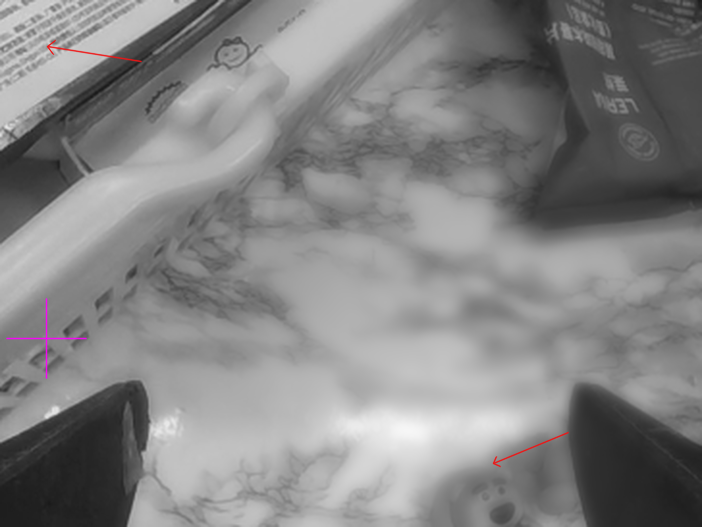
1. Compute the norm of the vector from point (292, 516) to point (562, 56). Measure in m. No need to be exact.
0.28 m
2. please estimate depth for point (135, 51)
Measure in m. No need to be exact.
0.23 m
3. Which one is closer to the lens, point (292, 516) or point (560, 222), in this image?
Point (292, 516)
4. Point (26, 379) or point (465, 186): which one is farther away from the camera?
Point (465, 186)
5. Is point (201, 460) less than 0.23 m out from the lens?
No
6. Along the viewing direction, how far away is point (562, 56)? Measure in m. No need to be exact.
0.41 m
